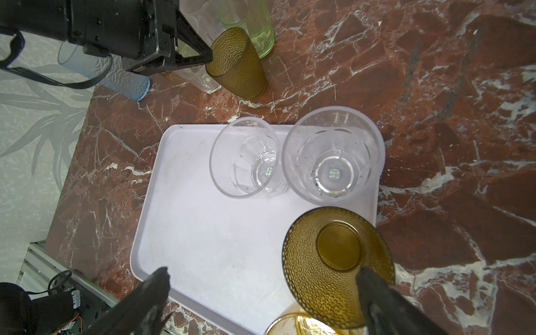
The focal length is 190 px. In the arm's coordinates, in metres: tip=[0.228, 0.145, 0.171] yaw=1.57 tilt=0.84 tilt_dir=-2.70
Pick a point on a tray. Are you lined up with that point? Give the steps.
Tray: pixel (205, 234)
Where the gripper would land if lowered vertically: (309, 248)
Error right in the image ≈ -0.171 m
Error up in the image ≈ 0.011 m
Image right, in the arm's axes = (cos(yaw), sin(yaw)) = (cos(1.57), sin(1.57)) = (0.001, 1.000)
Image up, in the arm's axes = (-sin(yaw), cos(yaw)) = (-1.000, 0.001)
Move = error right × image right + error up × image up = -0.171 × (0.001, 1.000) + 0.011 × (-1.000, 0.001) = (-0.011, -0.171) m
New position = tip + move = (0.228, 0.145) + (-0.011, -0.171) = (0.217, -0.026) m
Distance to move = √((-0.011)² + (-0.171)²) = 0.171 m
Lined up (within 0.02 m)? 0.171 ≥ 0.02, so no
